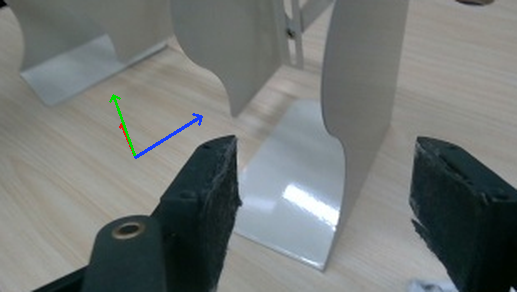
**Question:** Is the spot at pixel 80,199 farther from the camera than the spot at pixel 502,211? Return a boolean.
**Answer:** True

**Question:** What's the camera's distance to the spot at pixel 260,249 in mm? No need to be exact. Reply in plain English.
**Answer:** Somewhere near 229 millimeters.

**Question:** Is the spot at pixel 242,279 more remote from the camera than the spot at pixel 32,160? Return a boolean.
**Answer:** False

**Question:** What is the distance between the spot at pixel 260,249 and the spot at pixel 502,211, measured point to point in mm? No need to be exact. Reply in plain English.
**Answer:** It comes to 180 millimeters.

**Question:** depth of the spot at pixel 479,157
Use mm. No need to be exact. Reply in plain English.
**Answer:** Approximately 251 millimeters.

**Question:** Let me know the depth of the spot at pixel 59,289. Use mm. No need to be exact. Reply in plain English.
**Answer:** Roughly 64 millimeters.

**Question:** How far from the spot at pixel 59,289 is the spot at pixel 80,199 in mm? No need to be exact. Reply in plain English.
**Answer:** About 234 millimeters, straight-line.

